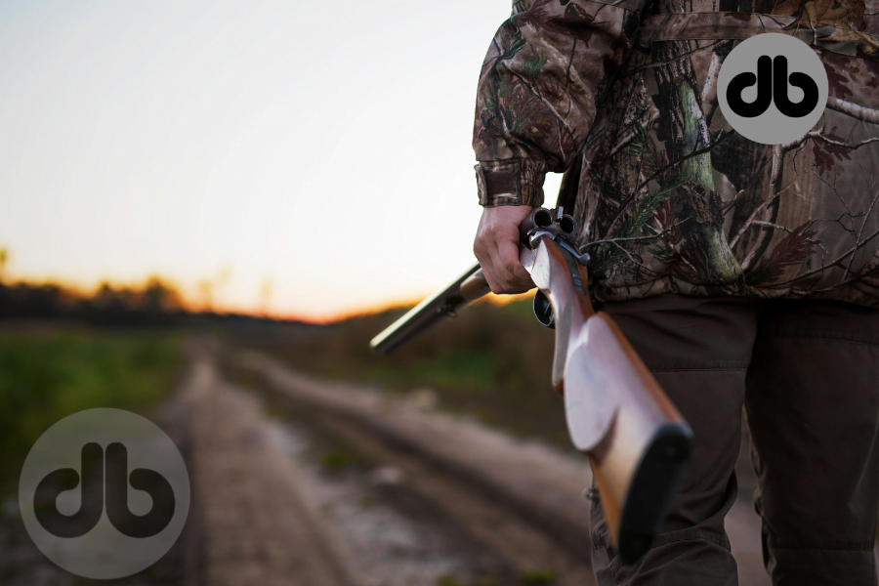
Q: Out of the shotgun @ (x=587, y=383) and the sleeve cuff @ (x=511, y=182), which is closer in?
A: The shotgun.
